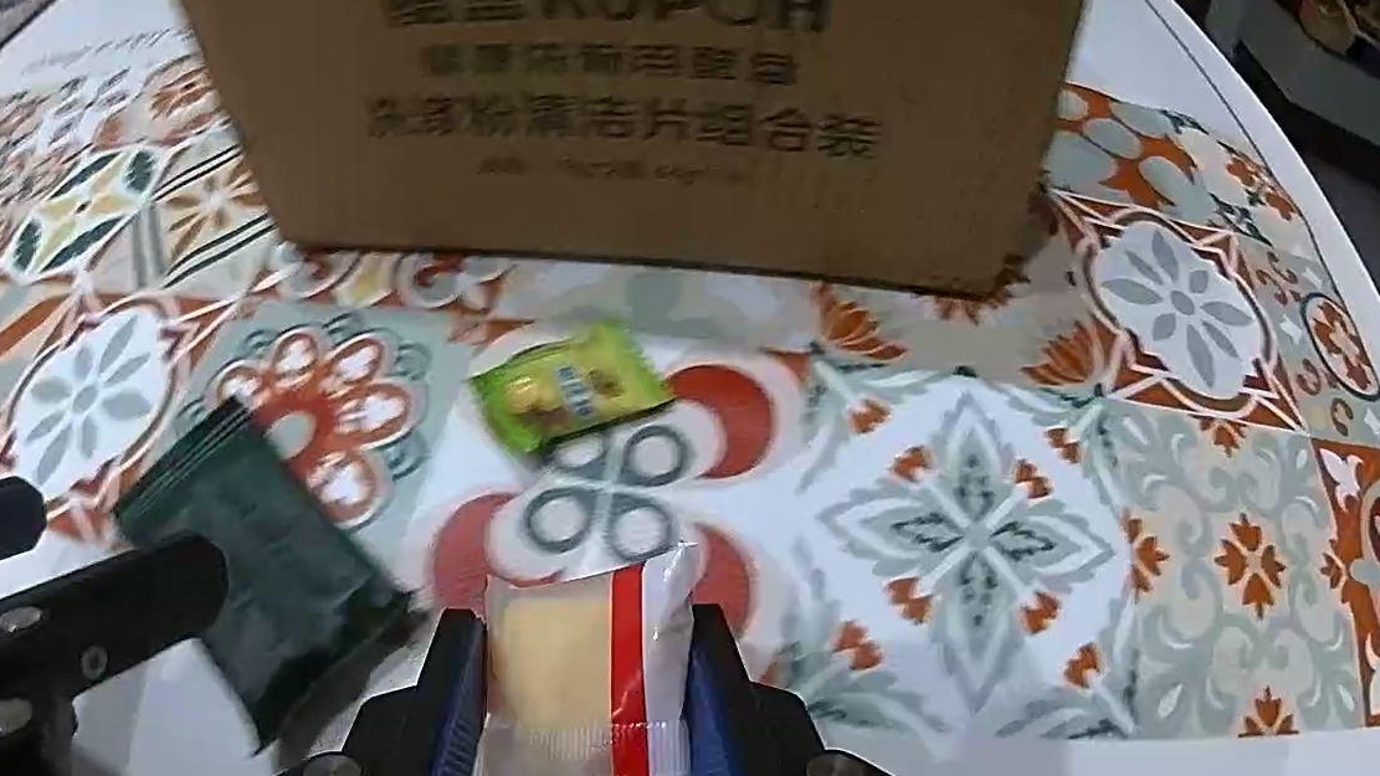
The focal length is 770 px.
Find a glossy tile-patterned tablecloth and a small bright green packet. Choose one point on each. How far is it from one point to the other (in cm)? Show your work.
Glossy tile-patterned tablecloth: pixel (965, 524), depth ~ 17.1 cm
Small bright green packet: pixel (571, 396), depth ~ 19.0 cm
Difference in the image plane ~ 10.2 cm
Depth difference = 19.0 - 17.1 = 1.9 cm
Total distance = sqrt(difference in the image plane**2 + depth difference**2) = sqrt(10.2**2 + 1.9**2) = 10.4 cm
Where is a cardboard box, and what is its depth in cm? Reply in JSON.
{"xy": [632, 26], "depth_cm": 15.9}
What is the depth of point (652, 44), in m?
0.16
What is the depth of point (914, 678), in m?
0.15
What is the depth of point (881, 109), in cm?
16.3
